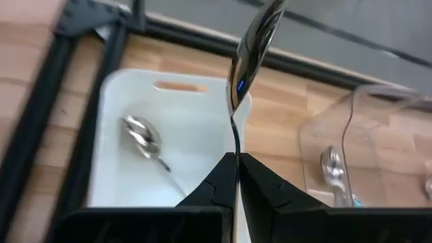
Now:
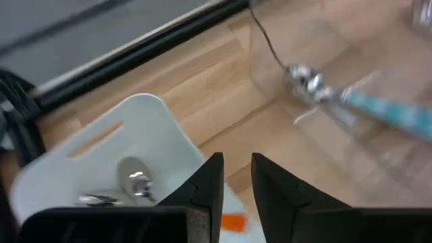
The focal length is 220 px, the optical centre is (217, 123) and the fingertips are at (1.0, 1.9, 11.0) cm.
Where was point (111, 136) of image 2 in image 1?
[188, 93]
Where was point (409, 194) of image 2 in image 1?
out of view
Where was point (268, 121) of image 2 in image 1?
[288, 172]
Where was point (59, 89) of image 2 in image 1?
[168, 27]
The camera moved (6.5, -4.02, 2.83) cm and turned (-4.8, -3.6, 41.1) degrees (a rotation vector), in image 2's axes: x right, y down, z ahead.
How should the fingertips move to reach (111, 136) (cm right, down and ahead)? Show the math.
Same point in image 1: (188, 93)
Lens distortion: small
Without the rotation = (188, 93) rotated by (4.8, 3.6, -41.1) degrees = (182, 98)
Parallax in x = 182 - 111 = 71 px
Pixels from centre = 182 - 217 = -35 px
Depth = (focal length * move right - pixels from centre * move ahead) / parallax = (220 * 6.5 - (-35) * 2.83) / 71 = (1430 - (-99.05)) / 71 = 1529.05 / 71 = 21.5 cm
Right of the camera ≈ -10.6 cm
Down from the camera ≈ 1.2 cm
Offset = (right, down, depth) - fingertips = (-10.6, 1.2, 21.5) - (1.0, 1.9, 11.0) = (-11.6, -0.7, 10.5) cm
If I closed now, would that point be between the fingertips? no
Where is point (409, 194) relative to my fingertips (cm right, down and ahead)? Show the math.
Same point in image 1: out of view, so can't triangulate
Depth ≈ 24.2 cm
Right of the camera ≈ 21.4 cm
Down from the camera ≈ 7.9 cm
Offset = (right, down, depth) - fingertips = (21.4, 7.9, 24.2) - (1.0, 1.9, 11.0) = (20.4, 6.0, 13.2) cm
If I closed now, would that point be between the fingertips? no
